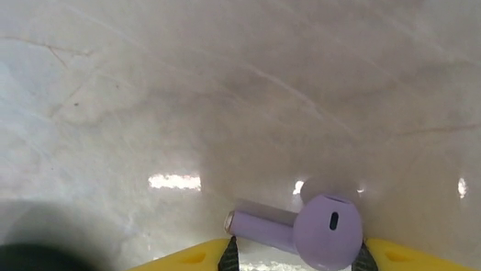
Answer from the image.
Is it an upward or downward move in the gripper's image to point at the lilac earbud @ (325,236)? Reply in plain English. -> To line up on the lilac earbud @ (325,236), the camera view shows the gripper should go up.
